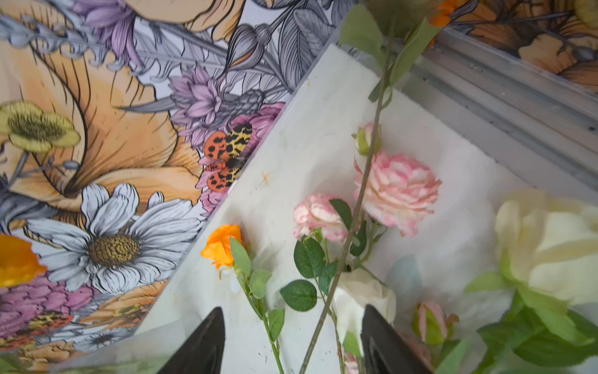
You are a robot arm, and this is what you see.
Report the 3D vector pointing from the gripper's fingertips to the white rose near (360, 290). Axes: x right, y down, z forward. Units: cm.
(5.1, 1.8, 6.6)

